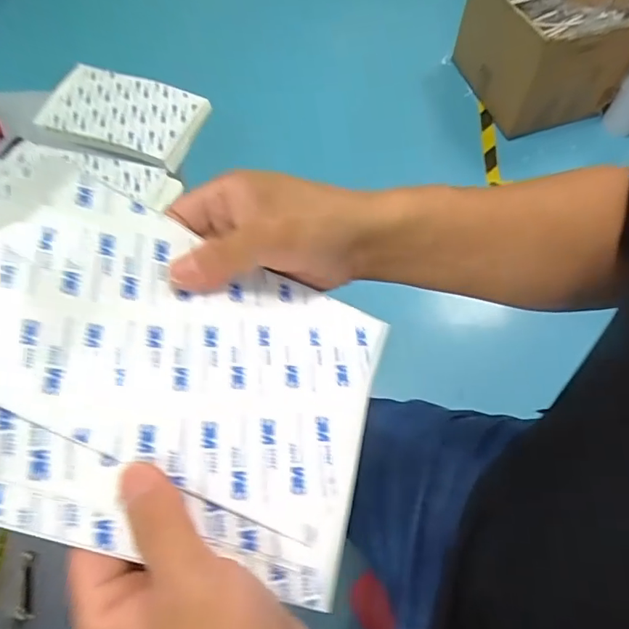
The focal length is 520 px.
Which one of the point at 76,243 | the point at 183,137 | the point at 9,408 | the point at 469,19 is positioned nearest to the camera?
the point at 9,408

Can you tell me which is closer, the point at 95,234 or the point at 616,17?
the point at 95,234

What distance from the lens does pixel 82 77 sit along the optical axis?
2.442 feet

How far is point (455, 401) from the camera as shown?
55.9cm

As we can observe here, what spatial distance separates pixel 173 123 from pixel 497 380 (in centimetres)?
53.1

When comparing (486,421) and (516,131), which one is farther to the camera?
(516,131)

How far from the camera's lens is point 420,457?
0.489m

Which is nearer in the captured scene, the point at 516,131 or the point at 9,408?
the point at 9,408

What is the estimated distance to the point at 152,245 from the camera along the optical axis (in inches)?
10.87

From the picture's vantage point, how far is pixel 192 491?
0.736ft

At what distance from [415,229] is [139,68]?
2533 mm

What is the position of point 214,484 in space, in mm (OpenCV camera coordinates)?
(-44, 75, 228)

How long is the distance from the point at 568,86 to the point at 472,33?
29.1 cm

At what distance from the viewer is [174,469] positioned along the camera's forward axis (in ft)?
0.742

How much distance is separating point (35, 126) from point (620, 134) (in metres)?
1.495

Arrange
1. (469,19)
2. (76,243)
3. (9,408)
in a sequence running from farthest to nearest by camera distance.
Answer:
(469,19) → (76,243) → (9,408)

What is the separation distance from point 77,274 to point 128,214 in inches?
1.72

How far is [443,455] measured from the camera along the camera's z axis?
0.484m

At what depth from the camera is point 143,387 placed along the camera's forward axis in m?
0.238

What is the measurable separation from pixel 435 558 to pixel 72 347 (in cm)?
36.2

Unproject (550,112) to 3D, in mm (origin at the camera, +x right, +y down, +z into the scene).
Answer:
(658, -563, 1434)

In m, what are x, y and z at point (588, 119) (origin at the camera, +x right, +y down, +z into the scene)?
(0.790, -0.562, 1.484)

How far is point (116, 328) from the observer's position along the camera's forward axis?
0.824ft
